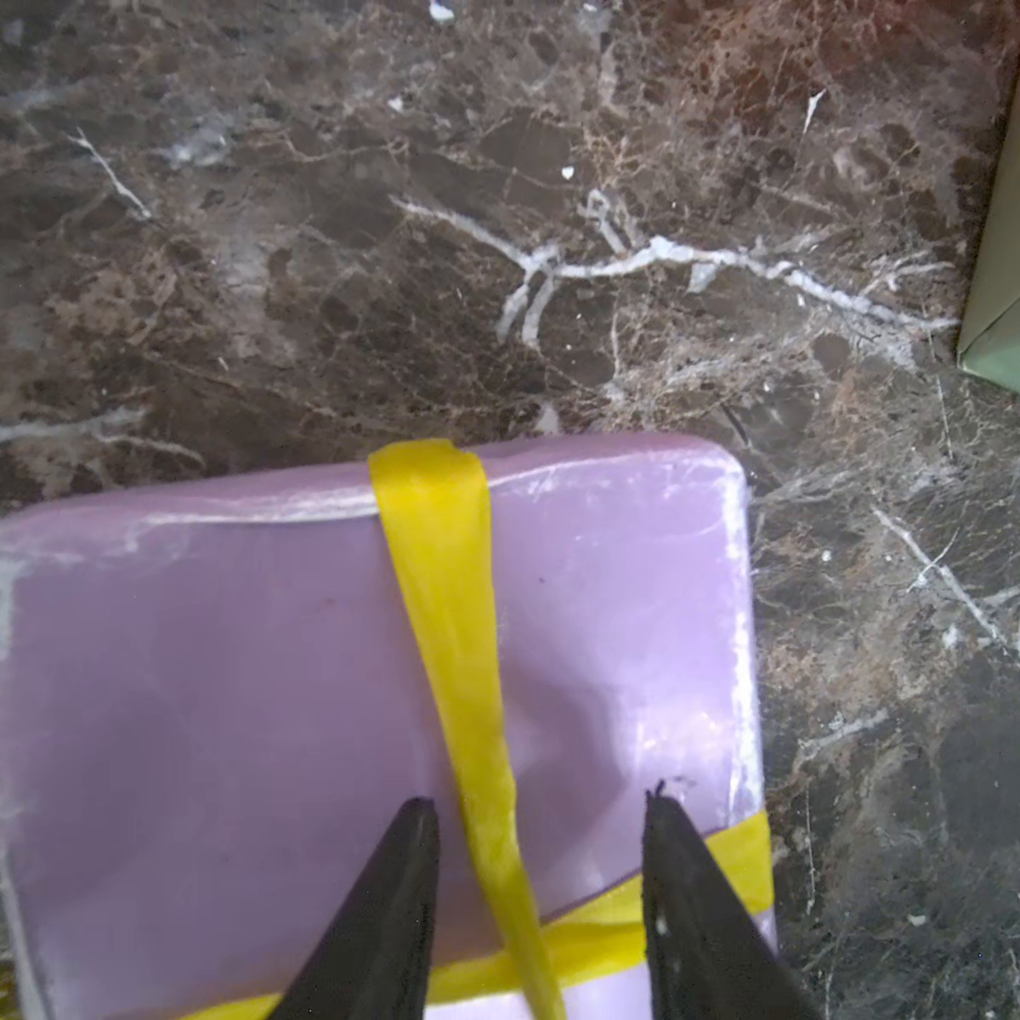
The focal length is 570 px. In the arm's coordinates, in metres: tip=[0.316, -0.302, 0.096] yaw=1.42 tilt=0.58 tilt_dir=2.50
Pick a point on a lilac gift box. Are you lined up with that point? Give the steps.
Lilac gift box: pixel (207, 713)
Spot straight below the gripper: (529, 817)
Error right in the picture ≈ -0.050 m
Error up in the picture ≈ 0.022 m
Picture right, in the arm's axes = (cos(yaw), sin(yaw)) = (cos(1.42), sin(1.42)) = (0.150, 0.989)
Picture up, in the arm's axes = (-sin(yaw), cos(yaw)) = (-0.989, 0.150)
Move = error right × picture right + error up × picture up = -0.050 × (0.150, 0.989) + 0.022 × (-0.989, 0.150) = (-0.029, -0.046) m
Goal = tip + move = (0.316, -0.302) + (-0.029, -0.046) = (0.287, -0.348) m
Length of the move = √((-0.029)² + (-0.046)²) = 0.054 m
Lined up (within 0.02 m)? 0.054 ≥ 0.02, so no
